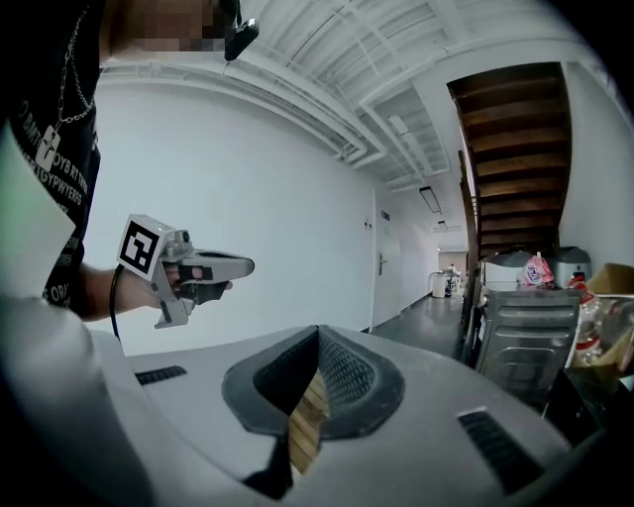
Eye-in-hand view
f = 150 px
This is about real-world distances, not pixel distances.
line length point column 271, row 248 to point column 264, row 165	70 centimeters.
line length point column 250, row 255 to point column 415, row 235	379 centimeters.
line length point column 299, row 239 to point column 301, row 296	51 centimeters.
